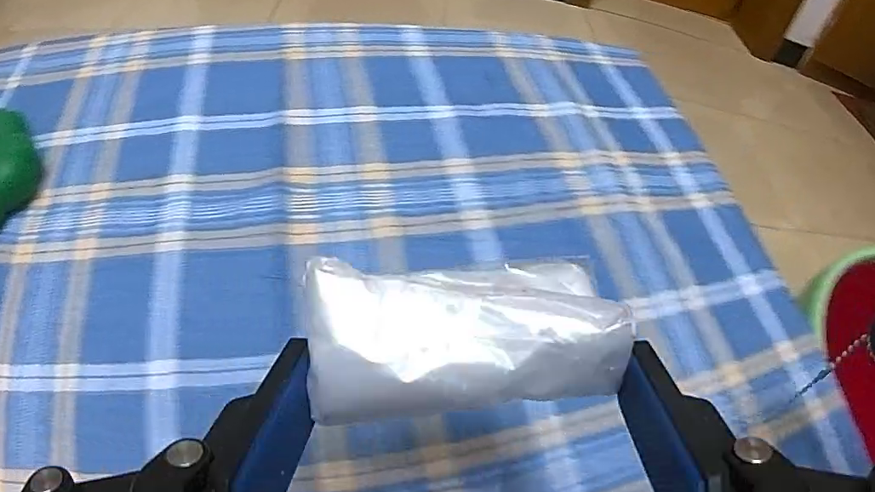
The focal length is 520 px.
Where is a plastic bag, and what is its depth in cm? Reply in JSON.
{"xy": [427, 341], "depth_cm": 10.4}
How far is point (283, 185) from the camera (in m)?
0.254
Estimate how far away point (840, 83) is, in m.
2.038
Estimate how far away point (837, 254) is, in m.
1.230
